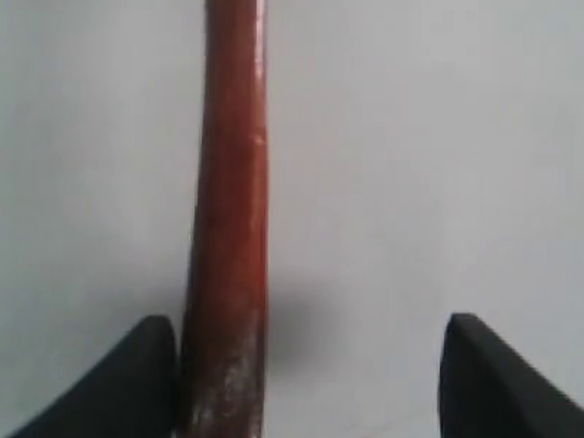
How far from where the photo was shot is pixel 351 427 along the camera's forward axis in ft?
0.482

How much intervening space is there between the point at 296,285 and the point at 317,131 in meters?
0.031

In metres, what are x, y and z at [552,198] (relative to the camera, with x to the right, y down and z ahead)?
(0.046, -0.004, 0.125)

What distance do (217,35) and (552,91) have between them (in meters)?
0.056

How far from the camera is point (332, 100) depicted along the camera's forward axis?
118mm

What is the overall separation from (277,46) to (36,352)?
7.6cm

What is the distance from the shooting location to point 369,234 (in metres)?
0.128

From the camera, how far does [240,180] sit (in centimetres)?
10.5

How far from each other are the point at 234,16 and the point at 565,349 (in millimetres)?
90

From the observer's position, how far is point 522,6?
0.363ft

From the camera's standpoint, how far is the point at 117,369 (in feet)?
0.319

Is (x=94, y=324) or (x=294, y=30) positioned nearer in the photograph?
(x=294, y=30)

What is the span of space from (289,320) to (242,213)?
0.122 ft

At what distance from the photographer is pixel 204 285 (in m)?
0.108

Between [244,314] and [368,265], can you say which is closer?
[244,314]

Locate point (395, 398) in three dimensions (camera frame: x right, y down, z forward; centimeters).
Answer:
(2.1, 3.6, 14.4)

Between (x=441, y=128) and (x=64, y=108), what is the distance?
6.4cm

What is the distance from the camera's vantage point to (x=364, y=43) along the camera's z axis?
0.114 metres

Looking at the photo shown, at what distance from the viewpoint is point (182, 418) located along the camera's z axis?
0.113 metres

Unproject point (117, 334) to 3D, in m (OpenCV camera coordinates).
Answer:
(-0.033, 0.022, 0.139)

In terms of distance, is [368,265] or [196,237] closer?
[196,237]
